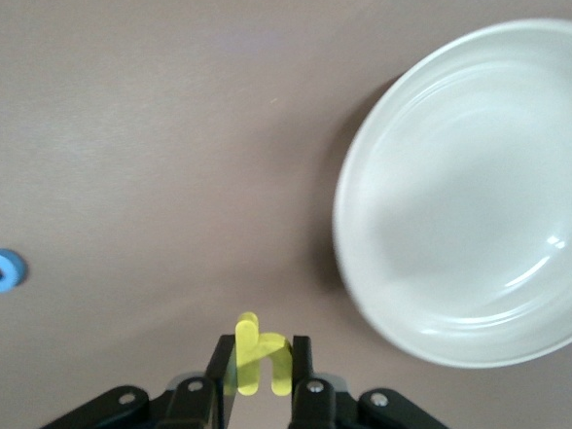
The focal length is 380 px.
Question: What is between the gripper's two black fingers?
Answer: a yellow piece shaped like an h

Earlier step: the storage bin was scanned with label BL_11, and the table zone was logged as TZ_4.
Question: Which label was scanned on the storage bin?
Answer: BL_11

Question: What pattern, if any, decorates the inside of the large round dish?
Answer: none, it is plain

Question: Are the camera and pixel <76, 125> separated by more than 16 inches?
Answer: no

Question: Along the viewing direction, how far away is the beige plate at <483, 192> in inches?
Answer: approximately 8.9 inches

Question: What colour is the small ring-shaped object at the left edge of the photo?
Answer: The small ring-shaped object is blue.

Question: From where this photo was taken, how far away is pixel <48, 400> in inches?
Answer: approximately 10.0 inches

